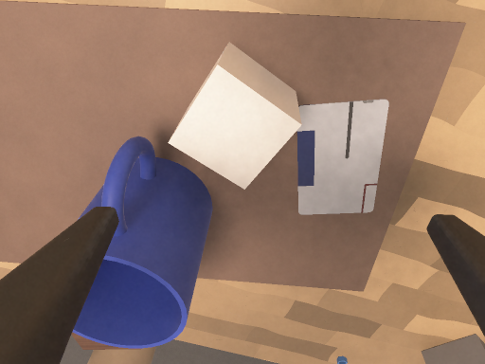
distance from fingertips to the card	120 millimeters.
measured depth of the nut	353 millimeters.
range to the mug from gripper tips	81 millimeters.
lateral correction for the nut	Right.
